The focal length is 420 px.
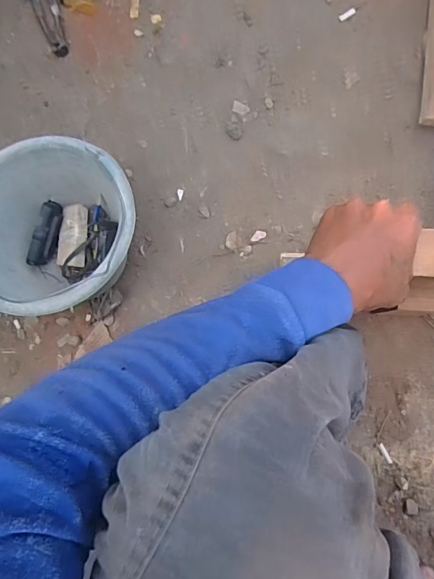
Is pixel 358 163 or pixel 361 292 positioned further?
pixel 358 163

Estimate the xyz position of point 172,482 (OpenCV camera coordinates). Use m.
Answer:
(-0.018, 0.077, 0.170)

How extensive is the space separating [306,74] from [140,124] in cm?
29.1

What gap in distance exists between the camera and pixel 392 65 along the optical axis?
680mm

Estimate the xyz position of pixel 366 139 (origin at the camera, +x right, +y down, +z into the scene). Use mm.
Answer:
(241, -242, 685)

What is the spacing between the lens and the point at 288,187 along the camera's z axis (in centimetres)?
69.6

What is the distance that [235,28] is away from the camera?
72.2 cm

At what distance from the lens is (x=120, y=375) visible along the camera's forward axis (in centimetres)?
23.9

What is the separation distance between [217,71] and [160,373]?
0.63m

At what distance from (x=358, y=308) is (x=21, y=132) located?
2.250 feet

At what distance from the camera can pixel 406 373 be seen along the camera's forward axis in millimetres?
647

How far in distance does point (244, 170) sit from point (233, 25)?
0.26 metres

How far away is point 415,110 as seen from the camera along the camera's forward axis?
66.5cm

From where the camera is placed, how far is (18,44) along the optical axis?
75.9cm

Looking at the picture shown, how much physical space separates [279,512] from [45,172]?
61.8 cm

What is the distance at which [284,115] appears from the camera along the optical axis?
700 millimetres

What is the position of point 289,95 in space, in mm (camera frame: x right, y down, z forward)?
(120, -322, 701)

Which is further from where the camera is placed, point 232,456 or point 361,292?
point 361,292

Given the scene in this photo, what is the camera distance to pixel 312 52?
70.4 cm

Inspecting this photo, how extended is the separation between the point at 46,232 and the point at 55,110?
242 mm

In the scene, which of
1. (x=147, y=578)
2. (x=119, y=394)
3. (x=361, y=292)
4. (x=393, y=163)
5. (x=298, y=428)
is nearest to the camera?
(x=147, y=578)

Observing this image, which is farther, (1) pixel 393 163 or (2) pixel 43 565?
(1) pixel 393 163

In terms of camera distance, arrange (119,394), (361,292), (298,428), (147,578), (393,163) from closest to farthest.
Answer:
(147,578) < (298,428) < (119,394) < (361,292) < (393,163)
